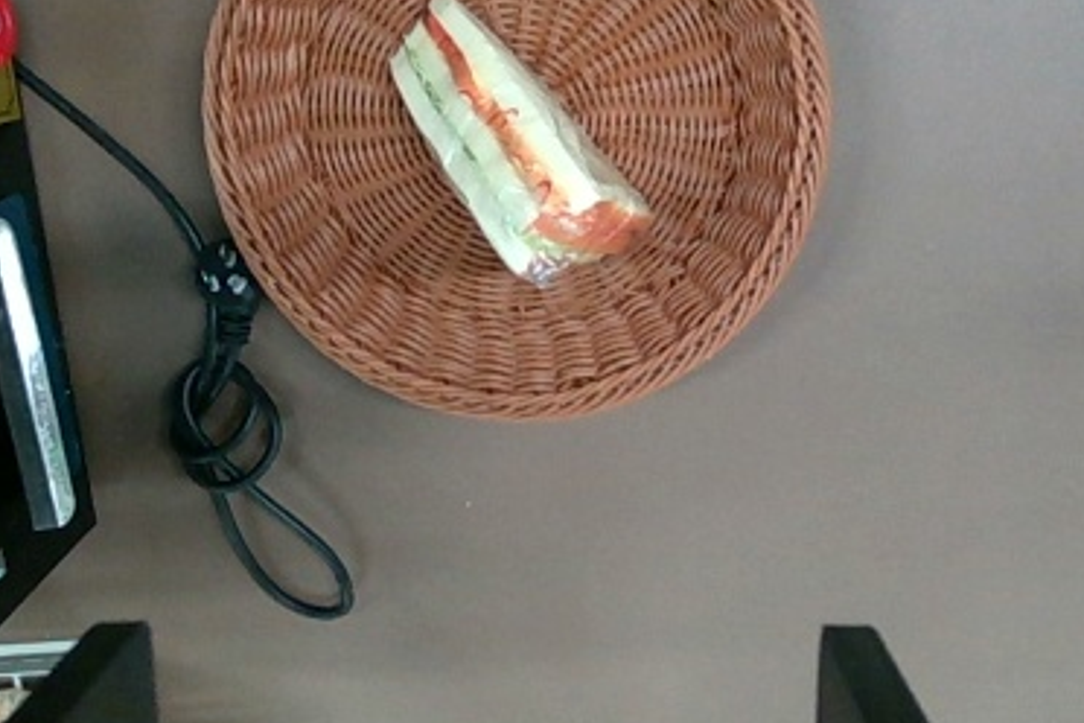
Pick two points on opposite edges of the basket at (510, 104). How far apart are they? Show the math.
Real span ~ 28.8 cm
Edges: (205, 104), (826, 104)
Span in pixels = 826 - 205 = 621 px
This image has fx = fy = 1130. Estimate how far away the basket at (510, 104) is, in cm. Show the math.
Distance from the camera = focal length * real span / span in pixels = 1130 * 28.8 / 621 = 52.4 cm
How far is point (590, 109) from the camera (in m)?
0.562
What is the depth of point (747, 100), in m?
0.556
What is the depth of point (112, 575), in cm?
65.6
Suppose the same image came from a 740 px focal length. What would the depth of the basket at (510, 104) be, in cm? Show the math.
Distance from the camera = focal length * real span / span in pixels = 740 * 28.8 / 621 = 34.3 cm
